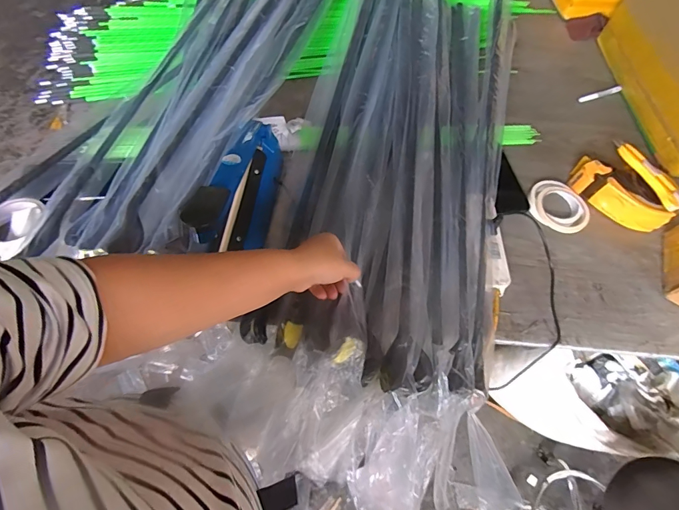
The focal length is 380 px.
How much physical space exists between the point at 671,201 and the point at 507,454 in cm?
91.5

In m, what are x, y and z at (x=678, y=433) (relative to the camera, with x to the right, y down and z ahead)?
(0.776, 0.408, 0.878)

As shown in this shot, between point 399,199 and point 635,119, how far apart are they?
2.056ft

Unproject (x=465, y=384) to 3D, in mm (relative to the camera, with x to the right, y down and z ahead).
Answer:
(158, 162, 483)

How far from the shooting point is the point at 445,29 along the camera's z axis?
0.83 metres

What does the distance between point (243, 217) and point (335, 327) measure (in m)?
0.21

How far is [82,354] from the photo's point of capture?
0.28 m

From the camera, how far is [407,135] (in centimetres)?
66.8

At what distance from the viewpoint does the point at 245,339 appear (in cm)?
53.9

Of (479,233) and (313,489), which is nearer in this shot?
(479,233)

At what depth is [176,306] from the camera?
1.088 ft

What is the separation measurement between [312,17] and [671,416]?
1221mm

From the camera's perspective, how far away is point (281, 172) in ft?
2.13

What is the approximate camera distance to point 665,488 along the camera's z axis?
73.2cm

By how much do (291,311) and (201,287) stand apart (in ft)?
0.64

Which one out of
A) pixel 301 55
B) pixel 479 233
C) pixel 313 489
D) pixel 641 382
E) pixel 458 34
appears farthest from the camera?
pixel 313 489

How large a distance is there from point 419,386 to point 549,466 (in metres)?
0.97

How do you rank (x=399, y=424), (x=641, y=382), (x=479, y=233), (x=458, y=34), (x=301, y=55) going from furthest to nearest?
(x=641, y=382)
(x=458, y=34)
(x=301, y=55)
(x=479, y=233)
(x=399, y=424)

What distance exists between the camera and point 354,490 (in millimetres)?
1129

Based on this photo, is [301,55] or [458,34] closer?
[301,55]

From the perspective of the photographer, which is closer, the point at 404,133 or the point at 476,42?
the point at 404,133

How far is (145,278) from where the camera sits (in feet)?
1.05

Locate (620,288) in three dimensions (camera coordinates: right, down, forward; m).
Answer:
(0.459, 0.055, 0.625)
